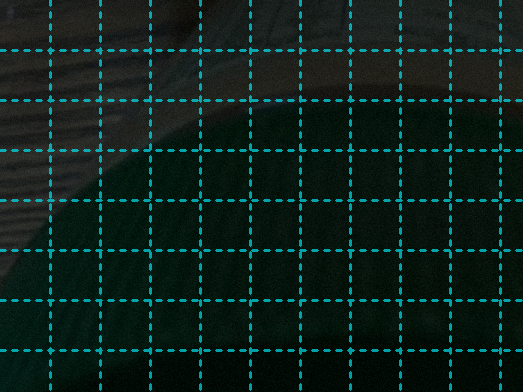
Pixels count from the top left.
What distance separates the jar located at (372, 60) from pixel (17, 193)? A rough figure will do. Roughly 9 cm.
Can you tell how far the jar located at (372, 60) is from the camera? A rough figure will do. Approximately 6 cm.
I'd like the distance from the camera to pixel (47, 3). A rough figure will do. About 12 cm from the camera.
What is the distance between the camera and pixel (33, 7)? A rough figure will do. I'd say 12 cm.
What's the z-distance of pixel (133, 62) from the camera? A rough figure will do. It's roughly 12 cm from the lens.
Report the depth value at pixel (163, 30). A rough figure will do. 11 cm.
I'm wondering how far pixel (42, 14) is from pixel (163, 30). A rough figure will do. Somewhere around 2 cm.
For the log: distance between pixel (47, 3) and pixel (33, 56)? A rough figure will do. Approximately 1 cm.
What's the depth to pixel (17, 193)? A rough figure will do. Its depth is about 13 cm.
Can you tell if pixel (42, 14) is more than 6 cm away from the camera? Yes
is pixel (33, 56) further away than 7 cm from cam Yes
